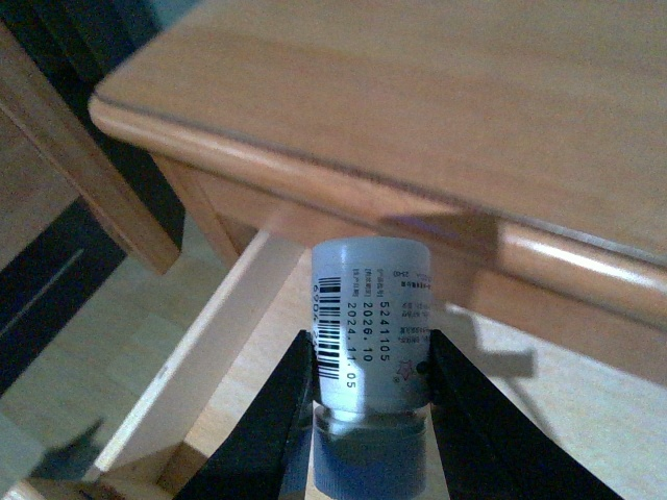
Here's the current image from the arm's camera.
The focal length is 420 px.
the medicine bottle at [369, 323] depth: 8.8 cm
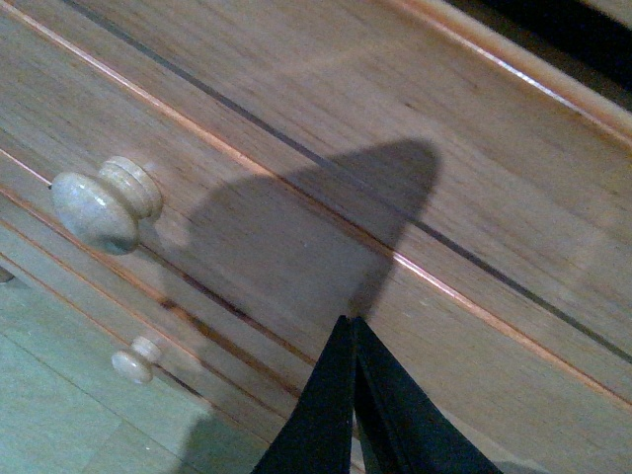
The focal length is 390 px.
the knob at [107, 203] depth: 9.0 cm
